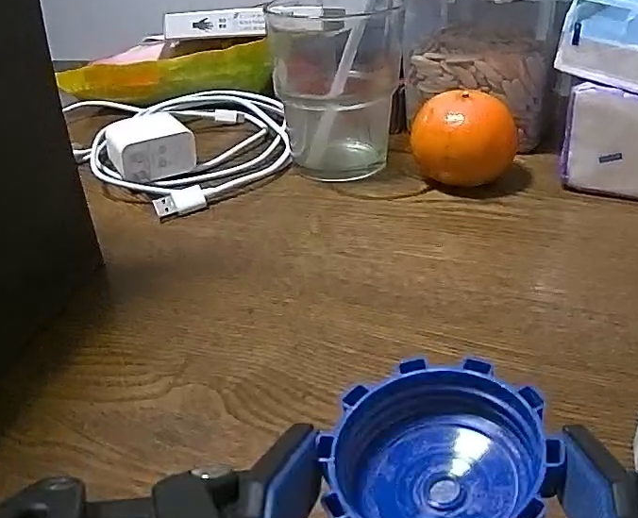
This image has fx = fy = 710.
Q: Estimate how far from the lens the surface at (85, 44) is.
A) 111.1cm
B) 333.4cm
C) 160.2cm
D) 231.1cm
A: B
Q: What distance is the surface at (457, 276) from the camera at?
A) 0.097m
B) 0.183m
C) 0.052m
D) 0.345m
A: D
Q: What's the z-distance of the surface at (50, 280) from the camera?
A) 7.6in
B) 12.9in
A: B
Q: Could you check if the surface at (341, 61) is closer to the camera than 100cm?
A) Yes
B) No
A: A
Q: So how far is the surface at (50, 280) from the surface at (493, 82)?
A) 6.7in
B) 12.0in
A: B
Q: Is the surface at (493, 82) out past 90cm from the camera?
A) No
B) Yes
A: A
